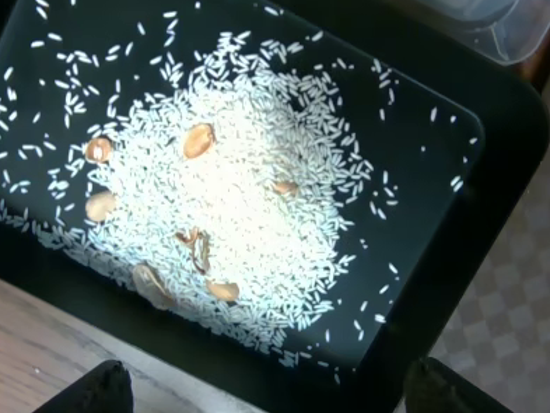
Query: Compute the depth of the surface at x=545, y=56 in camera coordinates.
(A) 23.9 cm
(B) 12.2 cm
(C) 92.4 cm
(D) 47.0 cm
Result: A
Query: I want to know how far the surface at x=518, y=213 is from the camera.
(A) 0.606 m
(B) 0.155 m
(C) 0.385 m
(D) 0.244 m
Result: D
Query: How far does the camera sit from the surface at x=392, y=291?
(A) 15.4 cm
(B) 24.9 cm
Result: B
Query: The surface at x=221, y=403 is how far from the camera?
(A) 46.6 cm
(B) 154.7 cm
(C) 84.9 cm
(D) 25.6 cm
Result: D
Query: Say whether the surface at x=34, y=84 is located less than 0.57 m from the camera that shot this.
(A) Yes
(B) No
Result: A
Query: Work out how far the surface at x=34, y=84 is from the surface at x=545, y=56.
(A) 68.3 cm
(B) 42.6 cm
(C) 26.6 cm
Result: C
